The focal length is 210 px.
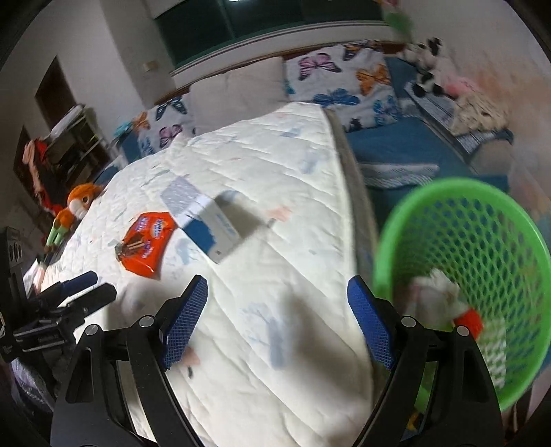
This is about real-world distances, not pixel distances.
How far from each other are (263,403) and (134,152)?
184.7 centimetres

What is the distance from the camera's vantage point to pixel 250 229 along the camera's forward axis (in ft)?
0.803

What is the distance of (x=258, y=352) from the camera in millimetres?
150

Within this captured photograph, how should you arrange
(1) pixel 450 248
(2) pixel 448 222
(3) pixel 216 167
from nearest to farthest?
(2) pixel 448 222
(1) pixel 450 248
(3) pixel 216 167

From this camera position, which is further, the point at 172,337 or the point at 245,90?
the point at 245,90

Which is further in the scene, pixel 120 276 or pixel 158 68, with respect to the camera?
pixel 158 68

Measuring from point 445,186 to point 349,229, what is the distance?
0.441ft

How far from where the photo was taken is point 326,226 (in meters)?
0.217

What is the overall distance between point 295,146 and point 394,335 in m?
0.333

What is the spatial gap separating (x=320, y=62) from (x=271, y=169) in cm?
90.2

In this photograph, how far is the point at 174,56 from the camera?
147.9 centimetres

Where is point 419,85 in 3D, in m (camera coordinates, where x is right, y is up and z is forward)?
(0.752, 0.725, 0.755)

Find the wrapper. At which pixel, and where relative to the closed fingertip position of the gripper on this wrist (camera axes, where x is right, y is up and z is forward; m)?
(146, 242), offset (-0.192, 0.006, 0.139)

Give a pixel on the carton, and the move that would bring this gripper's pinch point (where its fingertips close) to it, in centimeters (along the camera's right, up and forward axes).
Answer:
[214,224], offset (-6.2, 3.5, 7.0)

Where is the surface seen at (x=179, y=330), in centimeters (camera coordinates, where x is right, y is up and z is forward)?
(-4.2, -4.7, 7.6)

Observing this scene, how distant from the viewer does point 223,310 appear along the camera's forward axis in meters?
0.184

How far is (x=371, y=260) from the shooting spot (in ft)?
0.615

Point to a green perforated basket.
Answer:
(482, 220)

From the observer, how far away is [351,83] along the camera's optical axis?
0.841 metres

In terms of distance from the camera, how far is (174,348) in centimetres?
6.8
